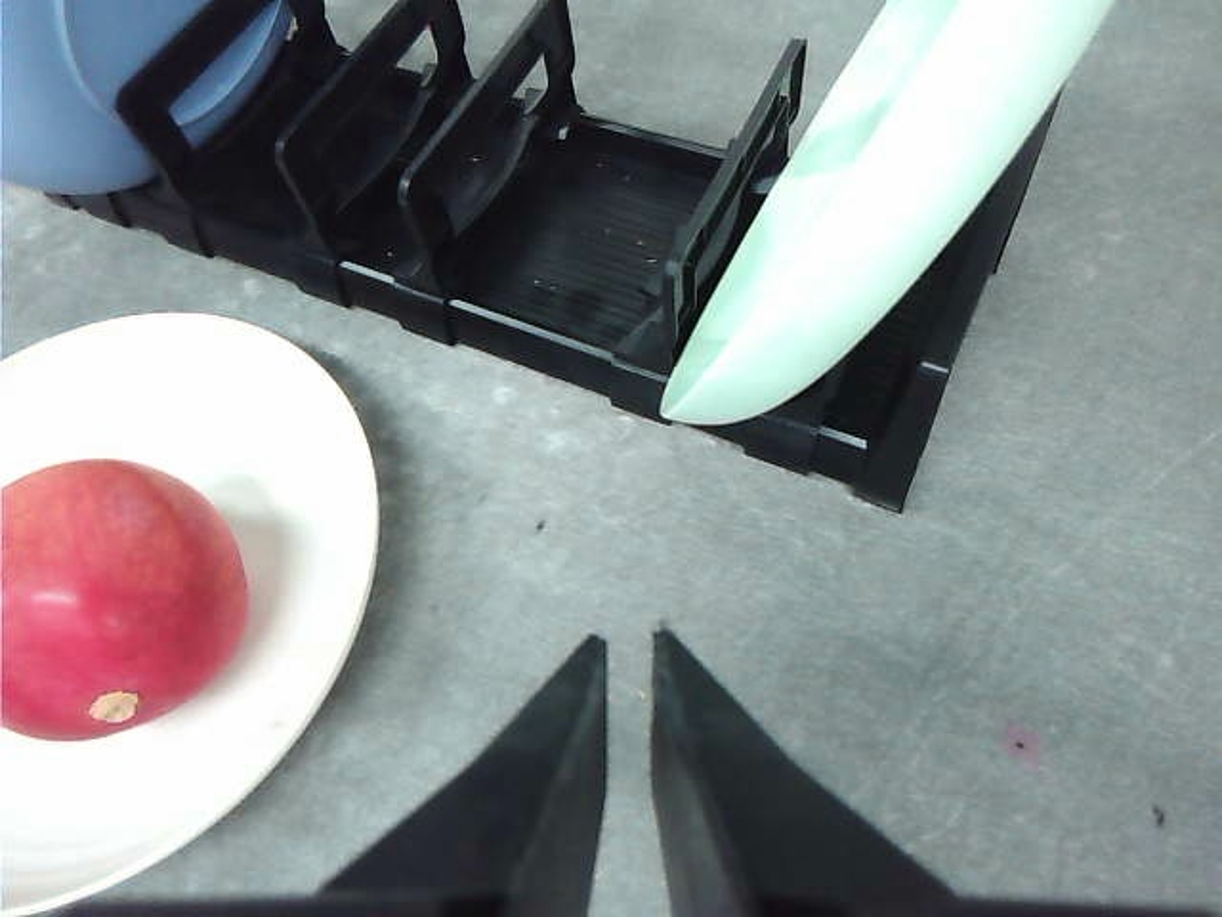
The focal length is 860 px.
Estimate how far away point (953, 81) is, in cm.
14.1
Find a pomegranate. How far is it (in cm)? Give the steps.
Position in the image: (121, 564)
Opposite edges: (124, 463), (124, 728)
Size in the image = 728 - 463 = 265 px
Physical size: about 7.4 cm
Depth = focal length * physical size / size in the image = 860 * 7.4 / 265 = 24.0 cm
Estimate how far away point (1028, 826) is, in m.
0.233
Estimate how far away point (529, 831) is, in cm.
7.5
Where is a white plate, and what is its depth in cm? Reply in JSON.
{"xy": [210, 400], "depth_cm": 32.6}
